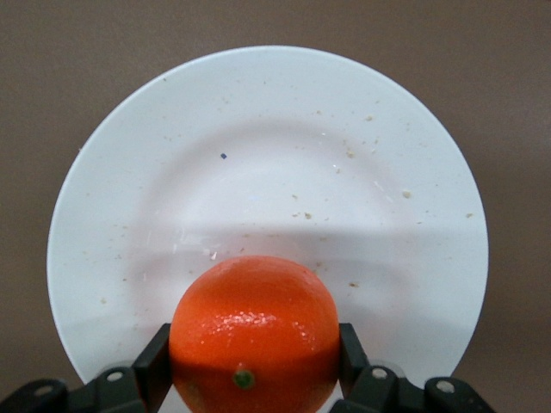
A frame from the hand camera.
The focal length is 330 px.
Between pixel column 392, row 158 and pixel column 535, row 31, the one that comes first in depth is pixel column 392, row 158.
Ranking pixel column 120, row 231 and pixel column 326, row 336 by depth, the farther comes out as pixel column 120, row 231.
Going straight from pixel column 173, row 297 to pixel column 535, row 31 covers 26.7 cm.
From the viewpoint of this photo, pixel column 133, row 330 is 18.3 cm away.
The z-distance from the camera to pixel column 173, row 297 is 19.2 cm.
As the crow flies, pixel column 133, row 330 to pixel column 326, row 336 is 11.4 cm.
